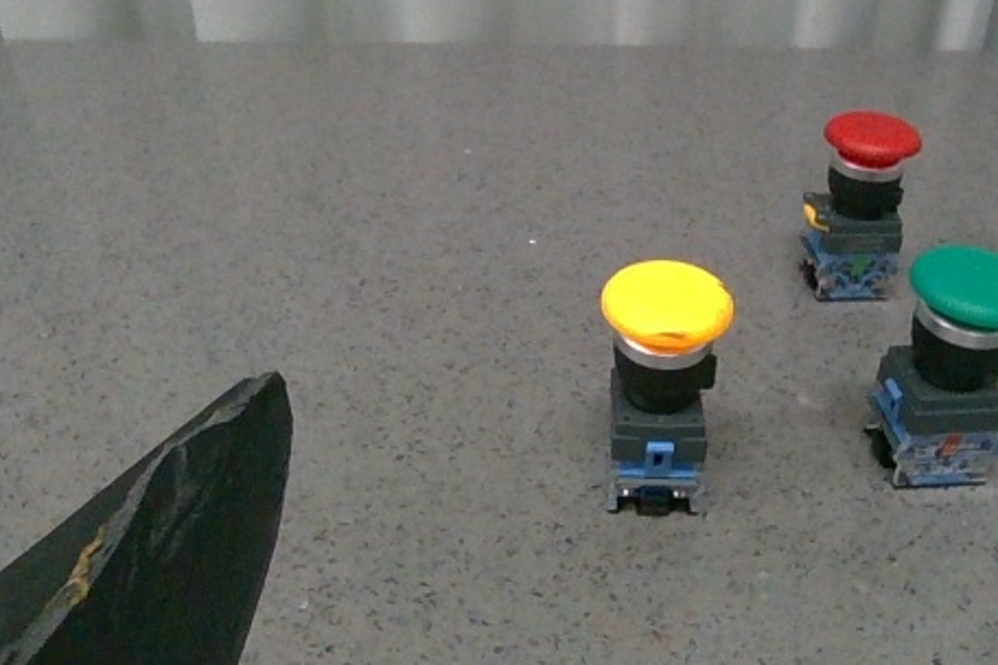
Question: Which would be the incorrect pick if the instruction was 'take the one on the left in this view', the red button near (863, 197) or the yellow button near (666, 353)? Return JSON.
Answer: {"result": "the red button"}

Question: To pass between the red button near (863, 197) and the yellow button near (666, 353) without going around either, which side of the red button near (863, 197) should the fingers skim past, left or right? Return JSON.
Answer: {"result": "left"}

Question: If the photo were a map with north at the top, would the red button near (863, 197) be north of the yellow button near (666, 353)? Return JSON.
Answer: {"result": "yes"}

